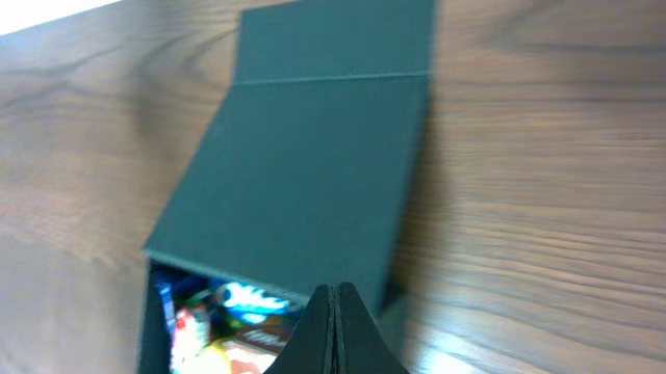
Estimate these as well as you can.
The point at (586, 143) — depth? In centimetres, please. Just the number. 20.9
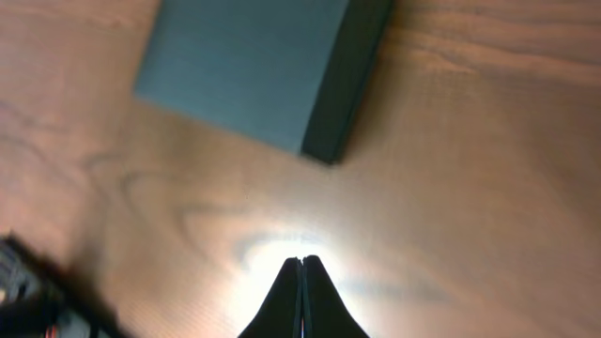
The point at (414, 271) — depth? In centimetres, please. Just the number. 24.9
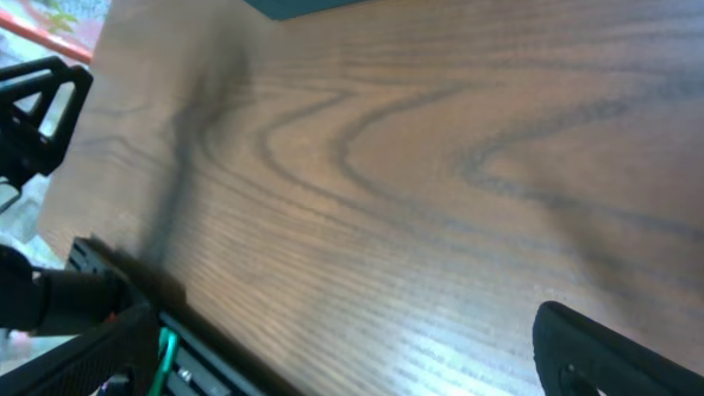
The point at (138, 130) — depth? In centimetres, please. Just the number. 52.6
